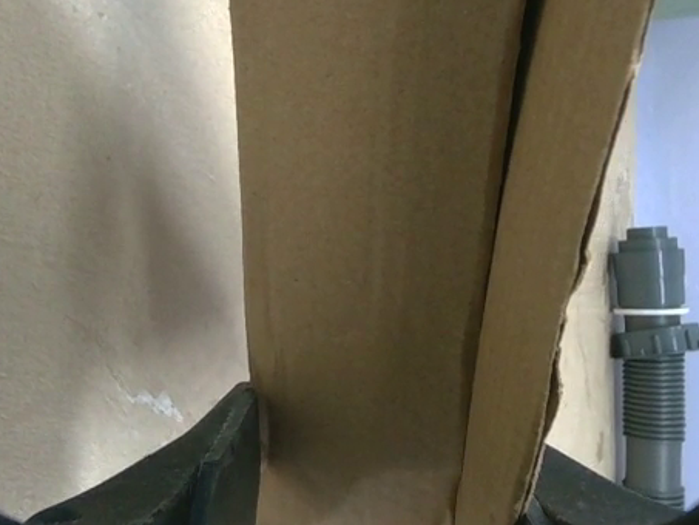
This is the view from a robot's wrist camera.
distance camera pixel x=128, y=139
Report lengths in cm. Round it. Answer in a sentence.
From the lens, pixel x=128, y=139 is about 21 centimeters away.
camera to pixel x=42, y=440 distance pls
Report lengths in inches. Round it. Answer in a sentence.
Seen from the camera, pixel x=42, y=440 lies at a depth of 7 inches.
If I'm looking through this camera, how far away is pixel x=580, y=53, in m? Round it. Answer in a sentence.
Measured from the camera, pixel x=580, y=53 is 0.07 meters away.
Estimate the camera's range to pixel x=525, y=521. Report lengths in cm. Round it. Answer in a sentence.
Seen from the camera, pixel x=525, y=521 lies at a depth of 7 centimeters.
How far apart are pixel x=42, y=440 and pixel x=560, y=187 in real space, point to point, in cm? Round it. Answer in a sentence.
The vector from pixel x=42, y=440 to pixel x=560, y=187 has a length of 16 centimeters.
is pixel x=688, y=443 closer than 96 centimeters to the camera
Yes
